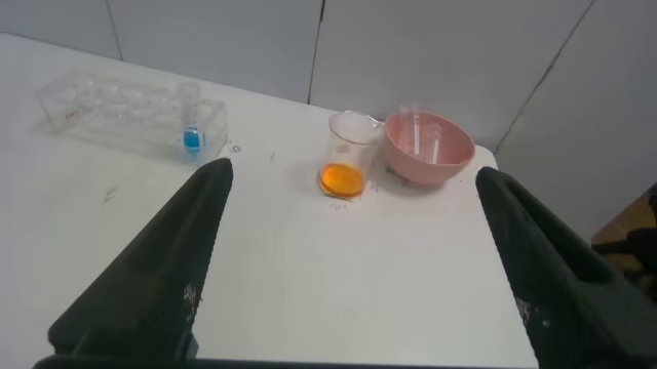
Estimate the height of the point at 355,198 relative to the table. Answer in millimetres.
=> 0 mm
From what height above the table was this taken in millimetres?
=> 354 mm
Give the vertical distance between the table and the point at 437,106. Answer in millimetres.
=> 56 mm
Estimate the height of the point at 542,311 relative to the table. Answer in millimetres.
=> 285 mm
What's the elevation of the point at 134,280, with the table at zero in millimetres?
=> 285 mm
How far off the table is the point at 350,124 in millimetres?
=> 88 mm
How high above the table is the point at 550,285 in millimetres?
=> 292 mm
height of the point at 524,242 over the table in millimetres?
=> 291 mm
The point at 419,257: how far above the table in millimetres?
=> 0 mm
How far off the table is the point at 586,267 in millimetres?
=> 296 mm
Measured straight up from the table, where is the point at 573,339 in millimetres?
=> 290 mm
